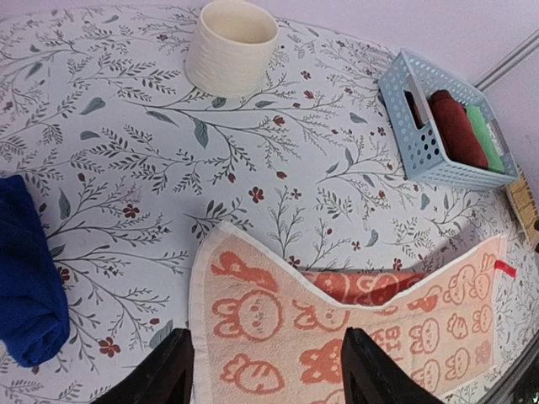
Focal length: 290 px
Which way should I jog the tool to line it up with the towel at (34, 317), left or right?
Pretty sure it's left.
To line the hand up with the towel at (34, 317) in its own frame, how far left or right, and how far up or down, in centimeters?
Aligning the claw with the towel at (34, 317) in the tool frame takes 16.9 centimeters to the left and 5.6 centimeters down.
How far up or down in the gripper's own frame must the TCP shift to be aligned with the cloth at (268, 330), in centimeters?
The TCP, moving up or down in gripper coordinates to center on the cloth at (268, 330), needs to go 13.5 centimeters down.
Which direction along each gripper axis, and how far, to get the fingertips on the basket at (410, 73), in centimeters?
It's 20.6 centimeters to the right, 9.8 centimeters up and 33.5 centimeters forward.
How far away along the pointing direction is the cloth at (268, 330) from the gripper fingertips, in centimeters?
11.2 centimeters more.
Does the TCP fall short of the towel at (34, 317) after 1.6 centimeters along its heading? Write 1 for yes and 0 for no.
1
